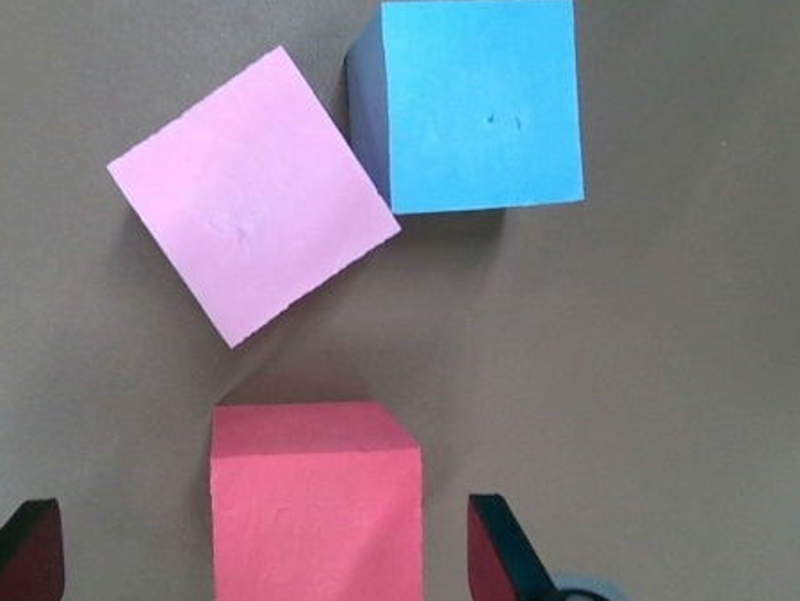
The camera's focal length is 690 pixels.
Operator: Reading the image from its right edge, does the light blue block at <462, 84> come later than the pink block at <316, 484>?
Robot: No
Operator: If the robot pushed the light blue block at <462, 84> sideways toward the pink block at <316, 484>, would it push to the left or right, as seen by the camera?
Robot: Left
